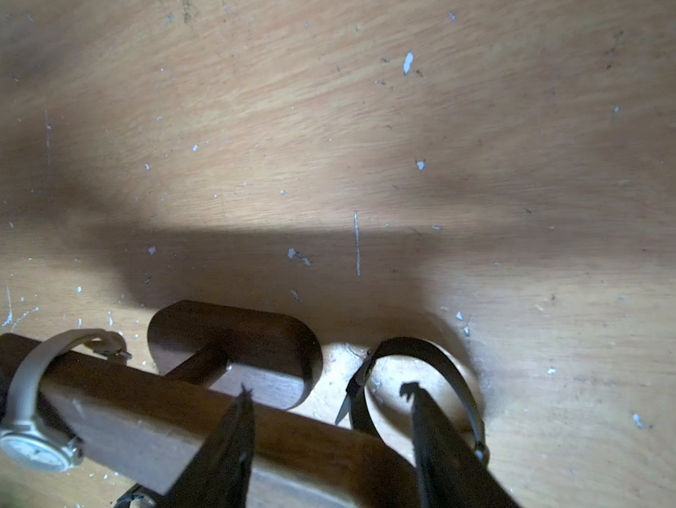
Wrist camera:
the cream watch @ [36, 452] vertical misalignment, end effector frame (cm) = 5.2 down
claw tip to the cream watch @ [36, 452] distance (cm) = 14.0
